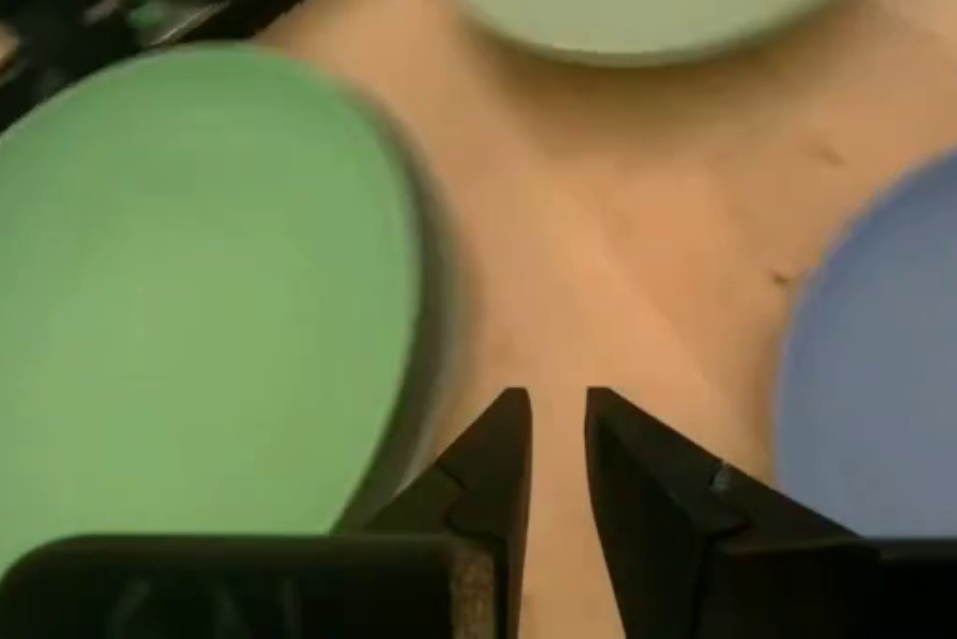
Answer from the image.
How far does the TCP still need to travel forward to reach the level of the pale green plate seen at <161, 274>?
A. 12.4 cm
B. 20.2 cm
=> A.
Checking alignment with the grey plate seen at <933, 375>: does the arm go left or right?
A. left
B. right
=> B.
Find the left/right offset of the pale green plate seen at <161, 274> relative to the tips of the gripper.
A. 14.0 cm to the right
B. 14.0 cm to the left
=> B.
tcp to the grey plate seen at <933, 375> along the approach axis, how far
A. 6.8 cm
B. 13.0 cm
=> A.
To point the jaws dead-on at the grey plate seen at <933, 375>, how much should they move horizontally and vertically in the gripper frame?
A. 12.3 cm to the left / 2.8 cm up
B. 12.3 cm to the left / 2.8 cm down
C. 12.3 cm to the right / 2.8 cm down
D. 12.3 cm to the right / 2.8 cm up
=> C.
